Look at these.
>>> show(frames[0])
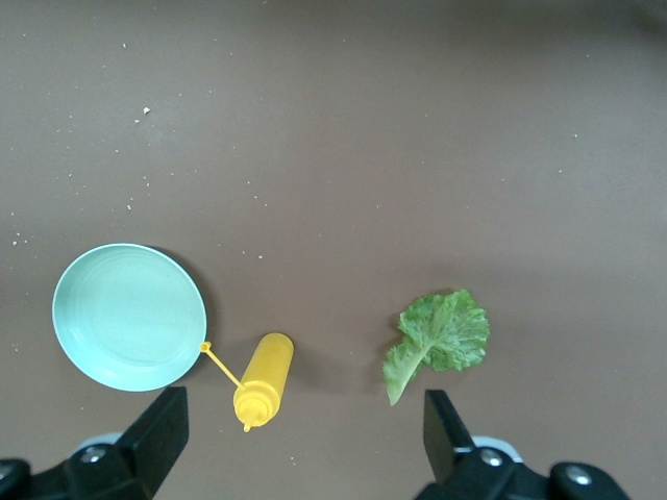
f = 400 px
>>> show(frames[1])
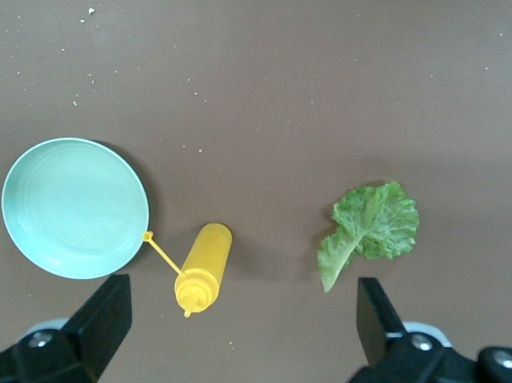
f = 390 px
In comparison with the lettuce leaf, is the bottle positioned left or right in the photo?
Left.
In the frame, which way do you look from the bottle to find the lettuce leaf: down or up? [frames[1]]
Up.
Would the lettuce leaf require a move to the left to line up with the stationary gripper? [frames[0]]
Yes.
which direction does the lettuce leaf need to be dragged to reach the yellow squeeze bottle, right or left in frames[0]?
Left.
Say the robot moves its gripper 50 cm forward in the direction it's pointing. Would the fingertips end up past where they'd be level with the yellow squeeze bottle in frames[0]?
Yes.
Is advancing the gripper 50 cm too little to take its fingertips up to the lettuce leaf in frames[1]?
No.
